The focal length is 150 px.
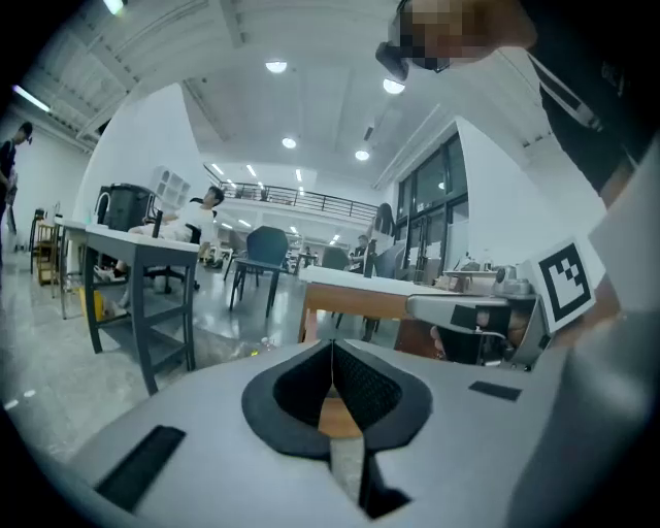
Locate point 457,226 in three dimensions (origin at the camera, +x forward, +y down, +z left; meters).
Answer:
(2.923, -0.790, -2.886)

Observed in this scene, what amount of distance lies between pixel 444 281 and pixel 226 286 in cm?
337.3

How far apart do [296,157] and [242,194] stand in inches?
108.82

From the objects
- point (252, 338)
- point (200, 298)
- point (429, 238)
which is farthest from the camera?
point (429, 238)

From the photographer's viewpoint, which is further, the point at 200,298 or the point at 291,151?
the point at 291,151

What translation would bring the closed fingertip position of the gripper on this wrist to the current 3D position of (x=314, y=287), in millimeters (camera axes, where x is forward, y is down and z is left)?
(301, 16, 50)

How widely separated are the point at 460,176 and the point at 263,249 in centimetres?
446.5

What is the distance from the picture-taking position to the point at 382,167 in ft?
18.190

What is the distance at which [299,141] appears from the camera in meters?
4.992

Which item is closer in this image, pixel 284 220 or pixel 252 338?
pixel 252 338

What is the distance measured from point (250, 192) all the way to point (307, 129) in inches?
136.35

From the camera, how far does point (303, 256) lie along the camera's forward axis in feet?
18.410

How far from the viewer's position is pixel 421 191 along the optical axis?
176.16 inches

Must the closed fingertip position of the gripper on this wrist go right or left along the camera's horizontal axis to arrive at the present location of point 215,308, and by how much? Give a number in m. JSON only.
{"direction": "left", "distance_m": 0.960}

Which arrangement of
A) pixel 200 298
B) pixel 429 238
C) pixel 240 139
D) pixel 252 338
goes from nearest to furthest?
pixel 252 338
pixel 200 298
pixel 429 238
pixel 240 139

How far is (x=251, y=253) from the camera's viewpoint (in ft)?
4.822

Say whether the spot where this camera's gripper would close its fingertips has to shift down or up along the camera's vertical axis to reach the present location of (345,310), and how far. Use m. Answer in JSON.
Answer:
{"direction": "down", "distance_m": 0.085}

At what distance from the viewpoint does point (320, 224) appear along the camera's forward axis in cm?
634.0

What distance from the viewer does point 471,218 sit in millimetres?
2239

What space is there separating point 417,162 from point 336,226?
3.810m

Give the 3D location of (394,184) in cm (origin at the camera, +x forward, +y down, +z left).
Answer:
(564.5, -310.2, -258.9)

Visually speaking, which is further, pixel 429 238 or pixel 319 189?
pixel 319 189

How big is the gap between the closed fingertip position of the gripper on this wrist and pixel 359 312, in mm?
336

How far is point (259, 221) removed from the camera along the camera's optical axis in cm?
585.4

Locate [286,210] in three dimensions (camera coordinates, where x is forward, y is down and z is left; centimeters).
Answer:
(595.8, -201.3, 174.8)

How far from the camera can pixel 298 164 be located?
5.915 meters

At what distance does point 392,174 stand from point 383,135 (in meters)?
1.678
